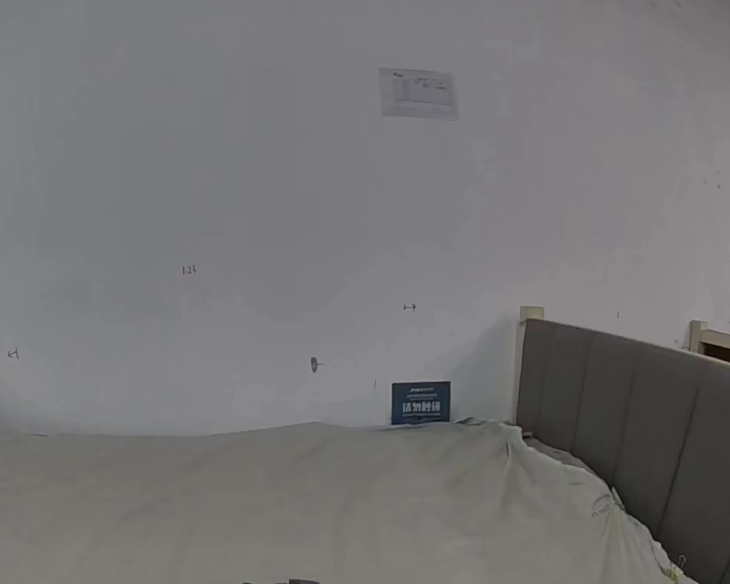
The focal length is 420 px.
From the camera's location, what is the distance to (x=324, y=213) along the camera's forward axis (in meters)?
1.170

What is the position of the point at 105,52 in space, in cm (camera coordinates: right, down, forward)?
(-75.9, -83.0, 106.9)

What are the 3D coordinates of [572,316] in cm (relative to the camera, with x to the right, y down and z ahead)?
(67.2, 4.7, 128.3)

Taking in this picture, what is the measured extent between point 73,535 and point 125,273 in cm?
78.0

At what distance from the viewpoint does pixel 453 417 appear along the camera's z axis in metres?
1.224

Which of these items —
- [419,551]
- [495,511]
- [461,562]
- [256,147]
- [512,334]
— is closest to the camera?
[461,562]

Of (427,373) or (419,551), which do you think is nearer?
(419,551)

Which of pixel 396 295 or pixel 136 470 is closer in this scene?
pixel 136 470

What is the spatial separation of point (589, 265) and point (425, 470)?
0.907 m

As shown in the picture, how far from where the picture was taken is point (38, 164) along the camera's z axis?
1.042 metres

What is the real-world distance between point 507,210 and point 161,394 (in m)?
1.164

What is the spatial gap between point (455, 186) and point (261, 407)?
33.66 inches

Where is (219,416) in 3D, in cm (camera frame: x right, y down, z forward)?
(-42.0, 35.2, 112.3)

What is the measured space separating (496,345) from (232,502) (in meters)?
0.890

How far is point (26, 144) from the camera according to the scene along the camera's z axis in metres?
1.033

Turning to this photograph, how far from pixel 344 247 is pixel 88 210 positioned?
2.502 ft

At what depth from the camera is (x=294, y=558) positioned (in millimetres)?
511

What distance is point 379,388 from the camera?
3.911 feet

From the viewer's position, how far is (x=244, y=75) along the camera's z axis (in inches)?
44.67

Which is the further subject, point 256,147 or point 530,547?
point 256,147

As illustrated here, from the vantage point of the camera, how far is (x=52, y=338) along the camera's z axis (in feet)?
3.446

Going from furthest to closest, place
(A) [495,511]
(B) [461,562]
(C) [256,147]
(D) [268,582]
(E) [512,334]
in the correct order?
(E) [512,334], (C) [256,147], (A) [495,511], (B) [461,562], (D) [268,582]

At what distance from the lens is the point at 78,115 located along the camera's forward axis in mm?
1061
